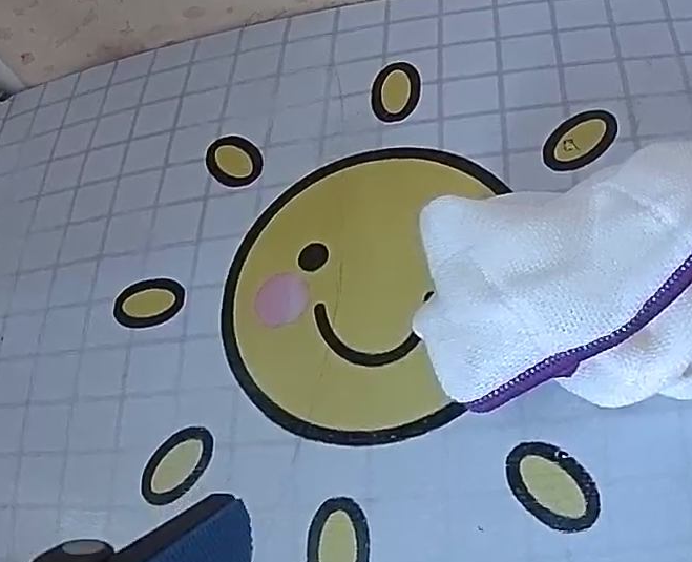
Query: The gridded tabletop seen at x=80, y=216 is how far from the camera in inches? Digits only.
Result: 13.6
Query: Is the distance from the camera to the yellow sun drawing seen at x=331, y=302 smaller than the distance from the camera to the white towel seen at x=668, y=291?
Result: No.
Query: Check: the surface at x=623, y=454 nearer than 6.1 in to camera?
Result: No.
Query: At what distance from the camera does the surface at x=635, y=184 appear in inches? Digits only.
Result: 8.3
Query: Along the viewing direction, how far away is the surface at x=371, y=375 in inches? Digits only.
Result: 10.3
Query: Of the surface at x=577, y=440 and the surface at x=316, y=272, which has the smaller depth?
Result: surface at x=577, y=440
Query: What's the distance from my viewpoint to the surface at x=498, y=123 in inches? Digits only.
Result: 11.7
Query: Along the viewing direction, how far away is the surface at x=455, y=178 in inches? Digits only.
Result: 11.4
